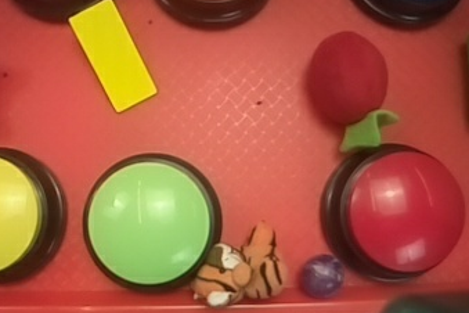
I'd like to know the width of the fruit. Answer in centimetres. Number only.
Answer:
4.9
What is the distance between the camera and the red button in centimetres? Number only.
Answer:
26.5
